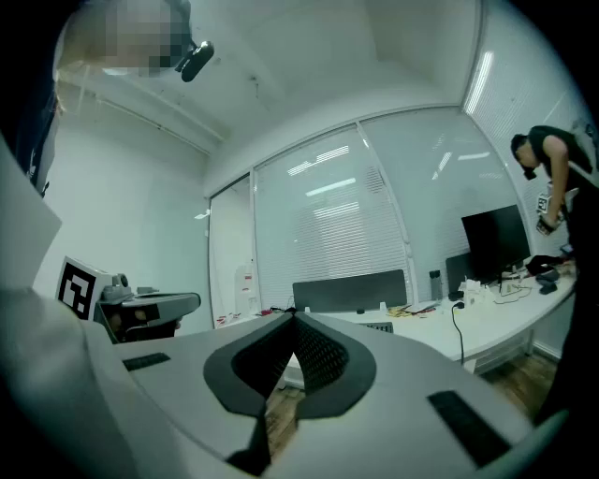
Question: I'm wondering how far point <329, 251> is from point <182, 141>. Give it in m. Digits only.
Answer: 2.973

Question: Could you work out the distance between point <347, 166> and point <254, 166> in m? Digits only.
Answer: 1.101

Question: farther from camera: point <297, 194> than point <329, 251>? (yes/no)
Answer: Yes.

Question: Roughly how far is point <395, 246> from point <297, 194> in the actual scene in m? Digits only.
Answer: 0.915

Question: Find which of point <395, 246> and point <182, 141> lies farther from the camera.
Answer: point <182, 141>

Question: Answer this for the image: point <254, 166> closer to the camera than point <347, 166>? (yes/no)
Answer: No.

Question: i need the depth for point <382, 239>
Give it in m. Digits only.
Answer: 0.881

